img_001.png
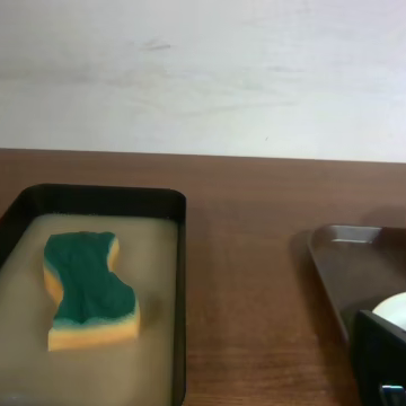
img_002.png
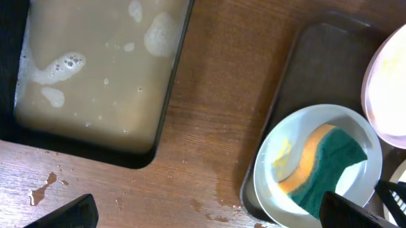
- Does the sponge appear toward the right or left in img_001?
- Left
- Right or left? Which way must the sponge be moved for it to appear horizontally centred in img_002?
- Left
